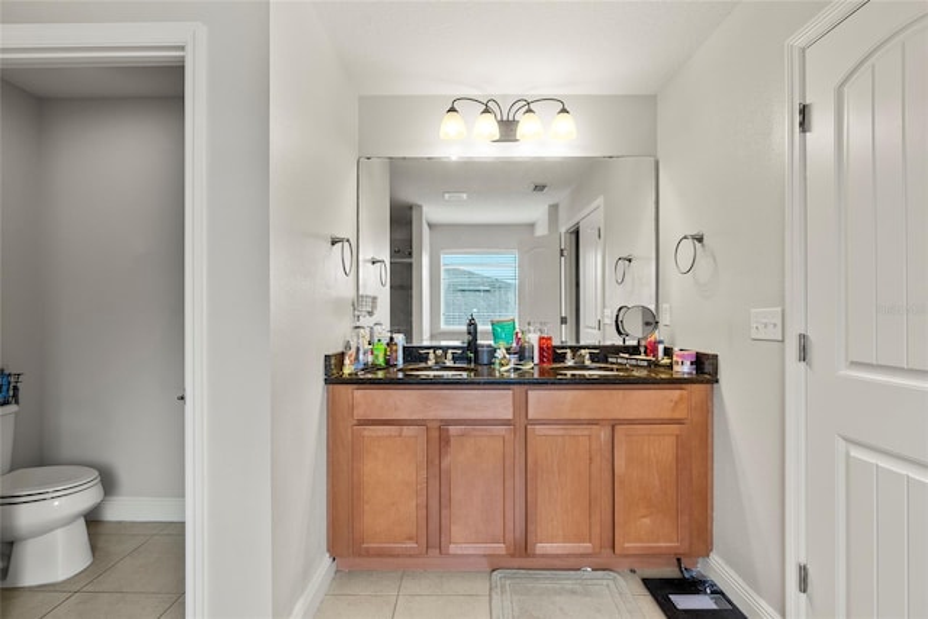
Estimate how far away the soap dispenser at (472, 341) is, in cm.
273.6
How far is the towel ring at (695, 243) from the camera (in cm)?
234.0
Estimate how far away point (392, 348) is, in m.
2.68
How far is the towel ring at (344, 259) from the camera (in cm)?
247.6
